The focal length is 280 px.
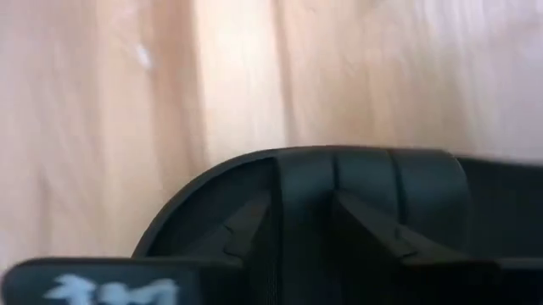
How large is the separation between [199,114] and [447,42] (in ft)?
0.45

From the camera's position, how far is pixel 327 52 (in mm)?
131

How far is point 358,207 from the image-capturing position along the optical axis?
8.4 centimetres

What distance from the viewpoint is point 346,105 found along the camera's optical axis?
0.433 ft

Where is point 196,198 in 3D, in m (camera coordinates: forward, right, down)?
(0.110, -0.031, 0.018)

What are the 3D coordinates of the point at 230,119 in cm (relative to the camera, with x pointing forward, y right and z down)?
(12.0, -1.9, -1.5)

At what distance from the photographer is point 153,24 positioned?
0.379ft

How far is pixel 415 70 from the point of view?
14.1 centimetres

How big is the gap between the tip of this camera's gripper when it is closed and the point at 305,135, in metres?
0.03

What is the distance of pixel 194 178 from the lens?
116 mm

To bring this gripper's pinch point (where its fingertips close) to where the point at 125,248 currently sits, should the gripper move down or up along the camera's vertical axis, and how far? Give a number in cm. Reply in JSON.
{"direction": "down", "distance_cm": 2.0}

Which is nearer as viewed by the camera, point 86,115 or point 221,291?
point 221,291

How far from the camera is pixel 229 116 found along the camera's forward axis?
0.12 metres

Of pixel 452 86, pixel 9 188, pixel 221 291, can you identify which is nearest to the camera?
pixel 221 291

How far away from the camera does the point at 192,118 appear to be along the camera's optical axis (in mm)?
117

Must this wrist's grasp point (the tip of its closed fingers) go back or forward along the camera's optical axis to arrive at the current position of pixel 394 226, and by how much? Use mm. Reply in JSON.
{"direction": "back", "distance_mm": 38}

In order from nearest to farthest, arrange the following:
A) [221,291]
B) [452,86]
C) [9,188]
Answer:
[221,291] < [9,188] < [452,86]

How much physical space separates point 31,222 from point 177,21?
99mm

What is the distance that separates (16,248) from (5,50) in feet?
0.25

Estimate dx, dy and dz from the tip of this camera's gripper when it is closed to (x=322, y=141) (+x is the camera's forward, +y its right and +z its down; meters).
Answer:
(0.019, 0.013, -0.024)

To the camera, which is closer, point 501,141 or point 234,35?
point 234,35

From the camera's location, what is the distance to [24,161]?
0.341ft

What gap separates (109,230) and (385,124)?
0.13 meters

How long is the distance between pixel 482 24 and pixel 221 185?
16.7 centimetres

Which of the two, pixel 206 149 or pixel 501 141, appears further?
pixel 501 141

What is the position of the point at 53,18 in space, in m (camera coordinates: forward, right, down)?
(0.108, -0.087, -0.054)

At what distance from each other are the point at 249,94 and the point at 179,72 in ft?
0.10
